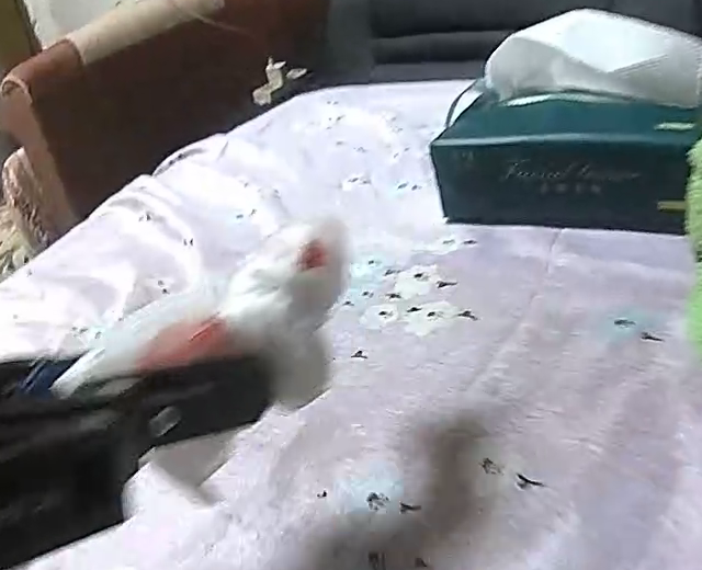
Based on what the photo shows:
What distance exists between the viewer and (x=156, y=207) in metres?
0.536

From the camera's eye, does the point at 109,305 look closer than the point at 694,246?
No

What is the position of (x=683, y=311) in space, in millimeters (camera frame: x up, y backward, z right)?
(-7, -251, 134)

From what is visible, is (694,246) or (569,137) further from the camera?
(569,137)

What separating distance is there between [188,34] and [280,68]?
0.932 feet

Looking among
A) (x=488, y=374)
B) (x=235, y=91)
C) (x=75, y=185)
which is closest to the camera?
(x=488, y=374)

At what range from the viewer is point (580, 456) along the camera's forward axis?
0.667 feet

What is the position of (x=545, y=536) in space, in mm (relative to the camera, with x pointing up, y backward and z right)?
(-73, -181, 57)

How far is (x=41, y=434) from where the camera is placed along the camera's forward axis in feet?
0.334

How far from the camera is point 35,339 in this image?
415 mm

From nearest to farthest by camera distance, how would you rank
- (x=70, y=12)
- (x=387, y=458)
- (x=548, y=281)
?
(x=387, y=458), (x=548, y=281), (x=70, y=12)

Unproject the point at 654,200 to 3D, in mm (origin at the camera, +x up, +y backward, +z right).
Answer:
(46, -301, 142)

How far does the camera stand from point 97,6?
9.458 ft

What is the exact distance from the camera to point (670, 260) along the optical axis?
0.286m

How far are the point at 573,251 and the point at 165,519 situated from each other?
0.715 ft

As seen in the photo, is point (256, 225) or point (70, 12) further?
point (70, 12)

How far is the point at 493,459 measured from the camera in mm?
214

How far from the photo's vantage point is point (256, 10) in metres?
1.756

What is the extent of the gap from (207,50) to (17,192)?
2.004 feet

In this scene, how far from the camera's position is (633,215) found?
31.1 cm

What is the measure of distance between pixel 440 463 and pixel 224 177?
386 millimetres

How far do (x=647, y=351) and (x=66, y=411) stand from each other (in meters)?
0.205

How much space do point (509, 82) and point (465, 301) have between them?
147 mm
